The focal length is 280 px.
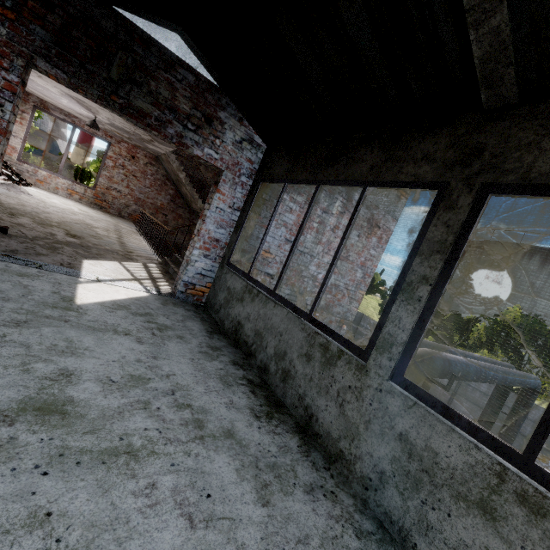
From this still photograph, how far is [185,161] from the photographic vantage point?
1343cm

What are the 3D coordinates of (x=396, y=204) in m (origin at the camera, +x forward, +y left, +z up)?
(6.73, -2.98, 1.74)

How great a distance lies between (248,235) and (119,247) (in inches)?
143

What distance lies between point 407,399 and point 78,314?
3.07m

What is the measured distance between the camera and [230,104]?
409 cm

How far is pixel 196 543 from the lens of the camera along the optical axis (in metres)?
1.26

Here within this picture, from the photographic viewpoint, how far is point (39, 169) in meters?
10.9

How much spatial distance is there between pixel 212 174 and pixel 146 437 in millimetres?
14247

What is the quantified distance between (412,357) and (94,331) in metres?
2.78

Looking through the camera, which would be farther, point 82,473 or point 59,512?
point 82,473

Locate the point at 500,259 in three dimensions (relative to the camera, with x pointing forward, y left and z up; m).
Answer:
(70.81, -58.09, 3.87)

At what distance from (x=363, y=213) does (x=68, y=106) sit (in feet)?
35.5

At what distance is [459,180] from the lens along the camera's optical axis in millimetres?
2004

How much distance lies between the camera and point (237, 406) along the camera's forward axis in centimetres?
238

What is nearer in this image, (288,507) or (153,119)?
(288,507)

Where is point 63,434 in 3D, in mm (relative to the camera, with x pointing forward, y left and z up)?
(1506, 1160, -873)

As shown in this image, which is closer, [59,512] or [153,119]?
[59,512]

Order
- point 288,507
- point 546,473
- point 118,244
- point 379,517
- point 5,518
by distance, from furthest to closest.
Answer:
point 118,244
point 379,517
point 288,507
point 546,473
point 5,518

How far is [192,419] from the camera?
201cm

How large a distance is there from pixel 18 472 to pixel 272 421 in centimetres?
165

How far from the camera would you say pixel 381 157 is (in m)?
2.62

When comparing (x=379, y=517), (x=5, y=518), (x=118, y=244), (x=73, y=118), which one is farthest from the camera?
(x=73, y=118)

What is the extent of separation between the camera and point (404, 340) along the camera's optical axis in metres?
2.00
